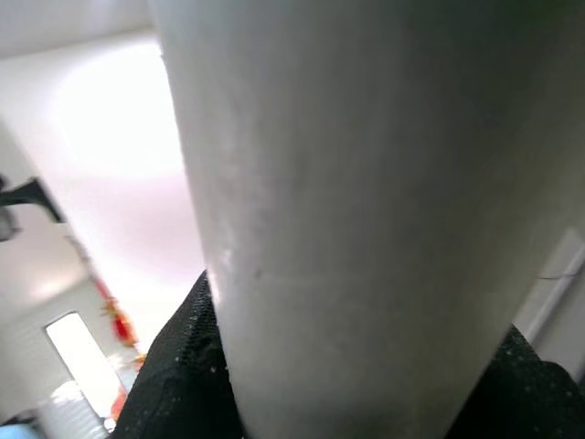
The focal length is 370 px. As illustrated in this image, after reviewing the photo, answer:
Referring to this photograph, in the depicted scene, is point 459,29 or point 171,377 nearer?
point 459,29

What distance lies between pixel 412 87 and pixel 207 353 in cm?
5.1

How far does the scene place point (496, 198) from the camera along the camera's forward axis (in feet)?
0.151

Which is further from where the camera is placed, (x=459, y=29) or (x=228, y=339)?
(x=228, y=339)

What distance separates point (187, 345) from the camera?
0.205ft

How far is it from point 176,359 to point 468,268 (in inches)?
1.87

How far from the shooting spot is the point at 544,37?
3.8cm

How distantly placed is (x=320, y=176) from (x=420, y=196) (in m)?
0.012

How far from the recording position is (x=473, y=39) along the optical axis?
3.9cm

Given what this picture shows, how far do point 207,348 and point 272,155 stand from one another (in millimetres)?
36

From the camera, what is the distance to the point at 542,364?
6.5 centimetres

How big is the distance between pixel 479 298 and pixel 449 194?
0.066 feet

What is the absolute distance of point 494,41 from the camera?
0.039 metres

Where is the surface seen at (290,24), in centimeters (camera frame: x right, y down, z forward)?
(-0.1, -2.1, 4.0)

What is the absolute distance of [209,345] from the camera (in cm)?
6.3

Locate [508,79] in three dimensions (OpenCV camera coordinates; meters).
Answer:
(0.023, -0.015, 0.040)

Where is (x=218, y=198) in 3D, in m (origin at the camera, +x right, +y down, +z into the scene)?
(-0.011, -0.003, 0.054)

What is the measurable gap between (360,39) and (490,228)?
0.029m

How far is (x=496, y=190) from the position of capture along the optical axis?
0.149ft

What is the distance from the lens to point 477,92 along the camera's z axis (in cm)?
4.0
